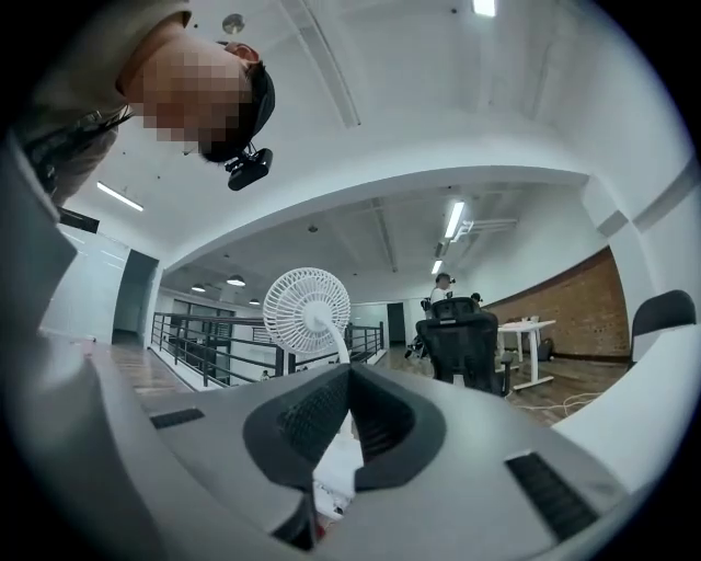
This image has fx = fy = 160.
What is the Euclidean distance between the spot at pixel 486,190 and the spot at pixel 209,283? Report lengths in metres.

~8.62 m

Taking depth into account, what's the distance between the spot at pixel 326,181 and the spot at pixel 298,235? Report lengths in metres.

Around 2.76 m.

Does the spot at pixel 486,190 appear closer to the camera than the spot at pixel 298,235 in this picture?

yes

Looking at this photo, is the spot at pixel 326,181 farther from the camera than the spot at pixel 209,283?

no

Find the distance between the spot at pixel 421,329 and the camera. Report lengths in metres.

I'd say 1.00 m.

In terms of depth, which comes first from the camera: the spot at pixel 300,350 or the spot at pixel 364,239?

Pretty sure it's the spot at pixel 300,350.

